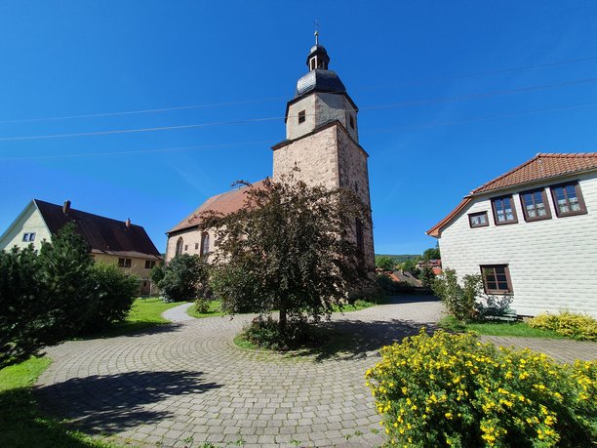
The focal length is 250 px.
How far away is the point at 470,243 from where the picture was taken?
40.1ft

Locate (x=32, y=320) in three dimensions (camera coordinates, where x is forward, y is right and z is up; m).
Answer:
(4.70, -4.96, -1.80)

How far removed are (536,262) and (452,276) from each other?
321 centimetres

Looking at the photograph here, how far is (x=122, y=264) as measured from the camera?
3203 cm

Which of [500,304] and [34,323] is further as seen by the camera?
[500,304]

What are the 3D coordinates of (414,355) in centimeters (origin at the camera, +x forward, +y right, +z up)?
(310, 142, -162)

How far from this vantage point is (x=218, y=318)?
13.0 m

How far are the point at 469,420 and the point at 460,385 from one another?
0.30 metres

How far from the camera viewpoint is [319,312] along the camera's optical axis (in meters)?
7.50

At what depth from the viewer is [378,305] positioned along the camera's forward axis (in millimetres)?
16406

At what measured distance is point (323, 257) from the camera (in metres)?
7.20

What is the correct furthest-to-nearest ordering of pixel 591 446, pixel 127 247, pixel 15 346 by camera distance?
1. pixel 127 247
2. pixel 15 346
3. pixel 591 446

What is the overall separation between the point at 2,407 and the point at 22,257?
2555 millimetres

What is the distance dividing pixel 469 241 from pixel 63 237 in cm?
1652

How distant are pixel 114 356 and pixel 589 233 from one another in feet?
54.6

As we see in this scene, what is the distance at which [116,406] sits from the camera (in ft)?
14.2

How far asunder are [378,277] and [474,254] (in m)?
10.7

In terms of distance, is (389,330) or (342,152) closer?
(389,330)

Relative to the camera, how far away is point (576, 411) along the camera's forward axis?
8.16 ft

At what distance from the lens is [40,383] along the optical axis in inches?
213

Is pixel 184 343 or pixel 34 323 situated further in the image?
pixel 184 343

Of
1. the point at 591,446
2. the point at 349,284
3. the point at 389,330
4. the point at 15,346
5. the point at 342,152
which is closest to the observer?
the point at 591,446

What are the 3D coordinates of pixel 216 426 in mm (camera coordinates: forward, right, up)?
(3668, -1200, -2941)
